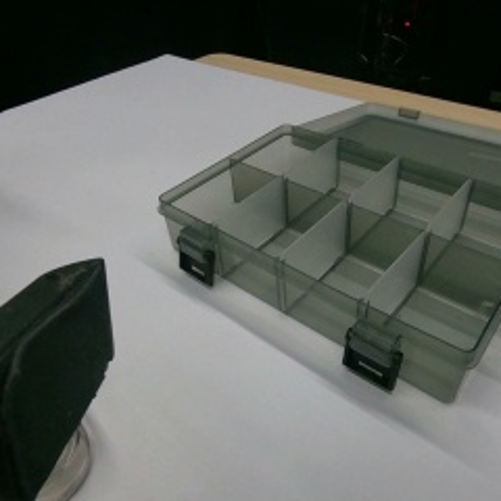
[request] The black latch near (374,358) width (metres)?
[reply] 0.027m
[request] Need depth of the black latch near (374,358) from the camera. In metres, please.
[reply] 0.205m
